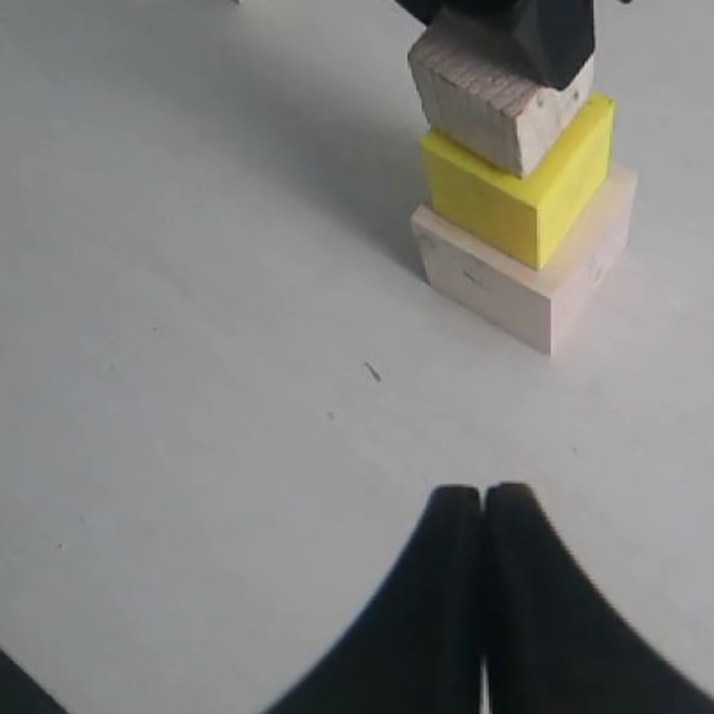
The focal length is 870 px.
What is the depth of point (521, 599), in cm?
8.5
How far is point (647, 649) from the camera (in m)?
0.076
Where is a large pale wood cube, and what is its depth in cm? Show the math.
Pixel: (481, 98)
Endpoints: (411, 71), (569, 122)
Size in the image = √((569 - 411)² + (122 - 71)²) = 166 px
Real size ≈ 6.5 cm
Distance from the camera = focal length × real size / size in the image = 870 × 6.5 / 166 = 34.1 cm
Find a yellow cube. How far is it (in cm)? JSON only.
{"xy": [523, 217], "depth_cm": 36.7}
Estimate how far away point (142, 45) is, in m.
0.588
